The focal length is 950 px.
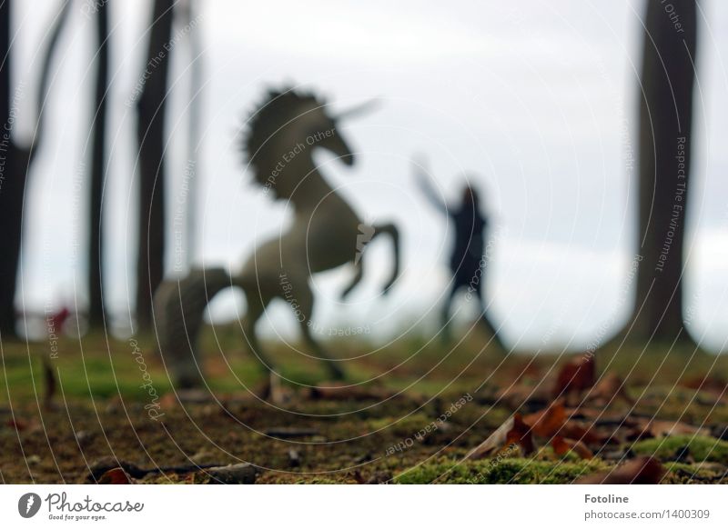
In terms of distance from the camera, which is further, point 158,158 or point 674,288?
point 158,158

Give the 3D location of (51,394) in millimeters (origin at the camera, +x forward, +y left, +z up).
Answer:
(4238, 1390, -576)

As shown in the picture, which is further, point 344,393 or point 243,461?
point 344,393

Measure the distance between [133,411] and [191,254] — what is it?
56.2 inches

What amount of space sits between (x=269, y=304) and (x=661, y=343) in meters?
2.63

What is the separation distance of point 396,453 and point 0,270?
4.11 metres

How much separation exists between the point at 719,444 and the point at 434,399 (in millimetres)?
1291

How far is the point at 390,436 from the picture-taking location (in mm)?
3586

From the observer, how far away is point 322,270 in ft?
14.4

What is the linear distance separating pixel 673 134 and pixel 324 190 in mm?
2589

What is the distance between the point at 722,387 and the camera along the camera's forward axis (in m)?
4.92

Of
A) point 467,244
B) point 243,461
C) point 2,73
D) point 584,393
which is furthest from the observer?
point 2,73

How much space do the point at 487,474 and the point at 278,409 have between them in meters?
1.25

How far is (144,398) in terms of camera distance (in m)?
4.64

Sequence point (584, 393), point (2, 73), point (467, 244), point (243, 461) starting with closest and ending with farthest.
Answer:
point (243, 461), point (584, 393), point (467, 244), point (2, 73)

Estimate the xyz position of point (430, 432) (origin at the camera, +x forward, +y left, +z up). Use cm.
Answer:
(367, -26, -65)

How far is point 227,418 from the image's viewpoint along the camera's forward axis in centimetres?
393

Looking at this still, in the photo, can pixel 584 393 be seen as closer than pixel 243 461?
No

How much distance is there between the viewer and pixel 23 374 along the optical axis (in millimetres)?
5367

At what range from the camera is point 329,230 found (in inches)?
171

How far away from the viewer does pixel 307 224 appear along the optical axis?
439 centimetres

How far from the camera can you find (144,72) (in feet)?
20.9

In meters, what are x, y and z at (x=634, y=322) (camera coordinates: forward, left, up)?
(5.91, -1.68, -0.36)
